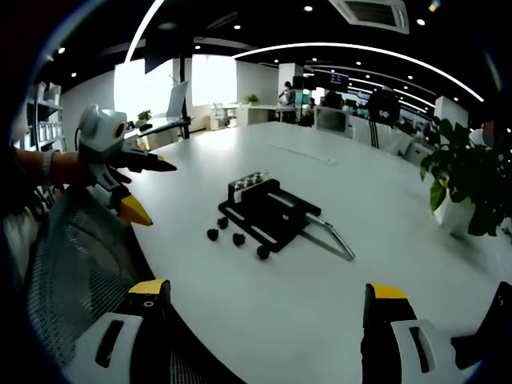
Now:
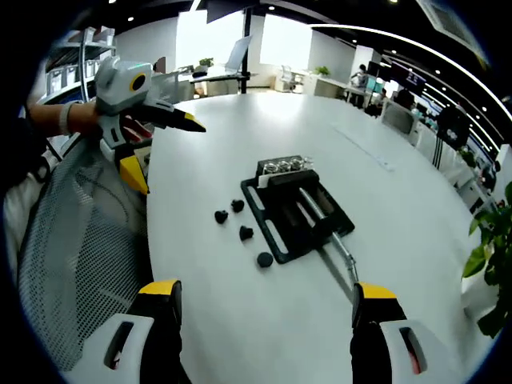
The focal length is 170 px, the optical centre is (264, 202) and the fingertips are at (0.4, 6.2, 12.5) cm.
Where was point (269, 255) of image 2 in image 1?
[264, 248]
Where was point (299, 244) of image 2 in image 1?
[284, 232]
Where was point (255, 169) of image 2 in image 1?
[227, 192]
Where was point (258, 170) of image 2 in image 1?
[229, 192]
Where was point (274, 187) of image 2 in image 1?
[248, 197]
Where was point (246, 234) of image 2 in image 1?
[239, 240]
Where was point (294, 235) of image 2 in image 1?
[277, 227]
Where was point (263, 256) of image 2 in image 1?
[260, 250]
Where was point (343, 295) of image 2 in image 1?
[336, 257]
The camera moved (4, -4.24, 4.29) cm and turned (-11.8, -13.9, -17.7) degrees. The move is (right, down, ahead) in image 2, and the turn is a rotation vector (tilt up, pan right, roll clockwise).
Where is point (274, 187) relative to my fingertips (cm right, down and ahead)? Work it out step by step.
Same point in image 1: (248, 197)
Lens distortion: small
Without the rotation = (248, 197) rotated by (11.8, 13.9, 17.7) degrees = (297, 163)
Parallax in y = 163 - 187 = -24 px
Pixels from centre = 163 - 202 = -39 px
Depth = (focal length × move down - pixels from centre × move ahead) / parallax = (170 × (-4.24) - (-39) × 4.29) / (-24) = (-720.8 - (-167.31)) / (-24) = -553.49 / (-24) = 23.1 cm
Right of the camera = (x - centre x) × depth / focal length = (274 - 264) × 23.1 / 170 = 1.4 cm
Down from the camera = (y - centre y) × depth / focal length = (187 - 202) × 23.1 / 170 = -2.0 cm
Offset = (right, down, depth) - fingertips = (1.4, -2.0, 23.1) - (0.4, 6.2, 12.5) = (1.0, -8.2, 10.6) cm
Between the fingers? no
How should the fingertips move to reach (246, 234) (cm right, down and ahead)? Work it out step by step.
Same point in image 1: (239, 240)
Lens distortion: small
Without the rotation = (239, 240) rotated by (11.8, 13.9, 17.7) degrees = (275, 202)
Parallax in y = 202 - 234 = -32 px
Pixels from centre = 202 - 202 = 0 px
Depth = (focal length × move down - pixels from centre × move ahead) / parallax = (170 × (-4.24) - 0 × 4.29) / (-32) = (-720.8 - 0) / (-32) = -720.8 / (-32) = 22.5 cm
Right of the camera = (x - centre x) × depth / focal length = (246 - 264) × 22.5 / 170 = -2.4 cm
Down from the camera = (y - centre y) × depth / focal length = (234 - 202) × 22.5 / 170 = 4.2 cm
Offset = (right, down, depth) - fingertips = (-2.4, 4.2, 22.5) - (0.4, 6.2, 12.5) = (-2.8, -2.0, 10.0) cm
Between the fingers? no
